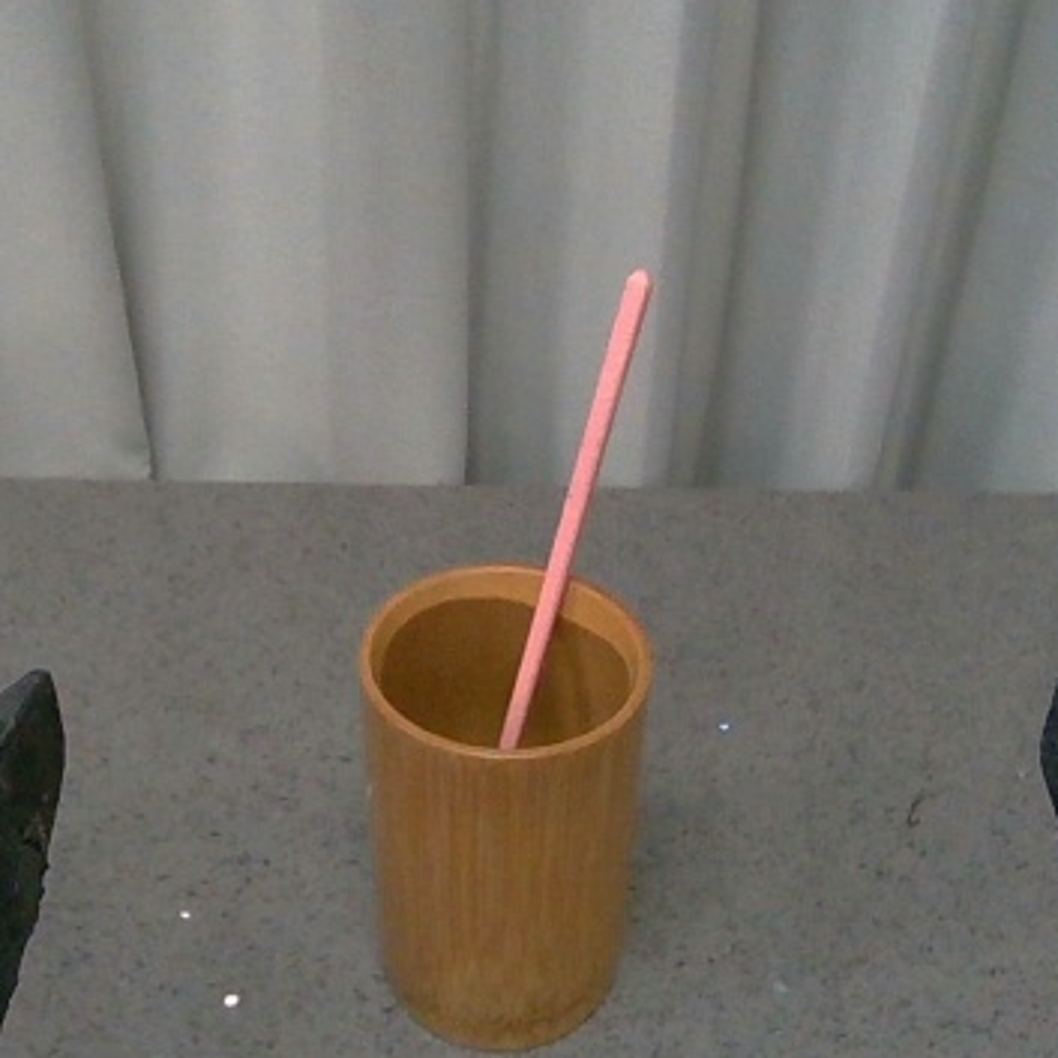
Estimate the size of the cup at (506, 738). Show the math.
True span ~ 14.7 cm
Edge pixels: (506, 567), (506, 1047)
Span in the image = 1047 - 567 = 480 px
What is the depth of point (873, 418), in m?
0.643
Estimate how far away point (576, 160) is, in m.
0.583
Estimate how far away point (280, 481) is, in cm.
65.9
